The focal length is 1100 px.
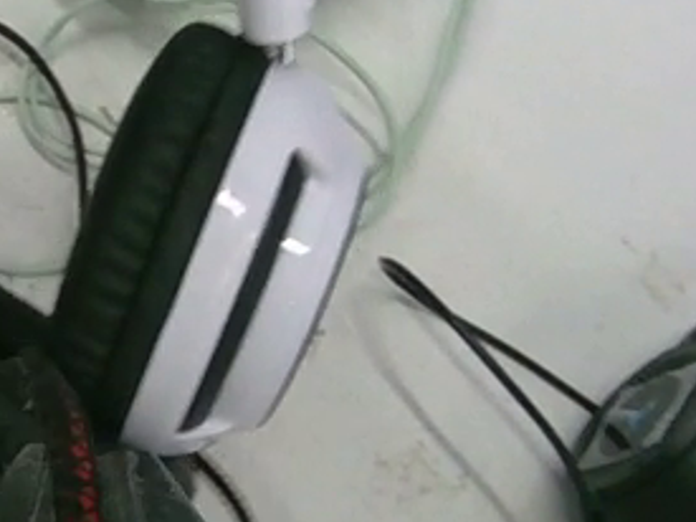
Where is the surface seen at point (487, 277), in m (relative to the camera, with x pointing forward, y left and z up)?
(0.487, -0.056, -0.008)

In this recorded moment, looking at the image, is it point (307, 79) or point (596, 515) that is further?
point (596, 515)

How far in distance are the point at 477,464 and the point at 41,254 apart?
0.193m

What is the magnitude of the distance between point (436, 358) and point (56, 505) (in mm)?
360

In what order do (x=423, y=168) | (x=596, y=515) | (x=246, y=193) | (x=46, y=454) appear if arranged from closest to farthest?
(x=46, y=454) < (x=246, y=193) < (x=596, y=515) < (x=423, y=168)

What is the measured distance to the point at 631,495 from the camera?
39.2 centimetres

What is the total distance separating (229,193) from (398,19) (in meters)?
0.318

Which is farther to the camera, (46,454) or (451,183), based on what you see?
(451,183)

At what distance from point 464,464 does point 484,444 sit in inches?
0.50

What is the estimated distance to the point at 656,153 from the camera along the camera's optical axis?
53.7 centimetres

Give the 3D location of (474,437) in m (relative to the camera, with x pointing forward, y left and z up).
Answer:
(0.458, -0.049, -0.071)

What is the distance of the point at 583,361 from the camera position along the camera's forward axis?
0.486 meters

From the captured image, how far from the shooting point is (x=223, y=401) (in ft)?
0.780

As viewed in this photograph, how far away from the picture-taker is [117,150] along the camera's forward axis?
22.8 cm

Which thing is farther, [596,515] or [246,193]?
[596,515]

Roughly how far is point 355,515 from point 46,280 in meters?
0.152

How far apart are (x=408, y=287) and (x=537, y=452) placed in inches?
3.29

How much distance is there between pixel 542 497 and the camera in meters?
0.458

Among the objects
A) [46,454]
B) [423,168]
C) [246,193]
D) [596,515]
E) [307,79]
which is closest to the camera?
[46,454]

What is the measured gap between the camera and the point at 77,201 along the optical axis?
0.444 meters

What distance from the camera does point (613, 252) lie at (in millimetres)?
510

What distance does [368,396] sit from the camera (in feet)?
1.478

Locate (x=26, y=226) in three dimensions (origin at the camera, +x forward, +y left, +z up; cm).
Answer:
(43.2, 12.9, 1.4)
